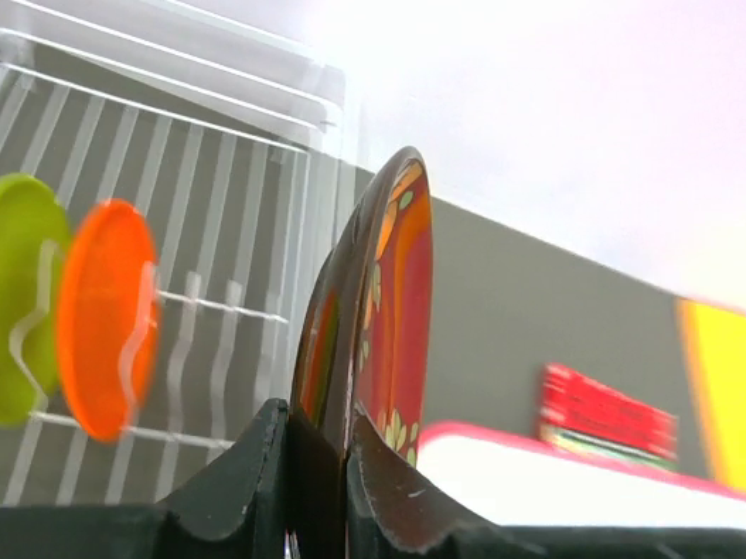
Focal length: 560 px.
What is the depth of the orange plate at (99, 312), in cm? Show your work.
True size ≈ 14.5 cm
Edges: (100, 439), (115, 200)
Size in the image = √((115 − 100)² + (439 − 200)²) = 239 px
Distance from the camera = focal length × true size ÷ size in the image = 560 × 14.5 ÷ 239 = 34.0 cm
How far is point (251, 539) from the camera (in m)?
0.063
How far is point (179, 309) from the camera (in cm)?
45.3
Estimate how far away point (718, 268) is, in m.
0.620
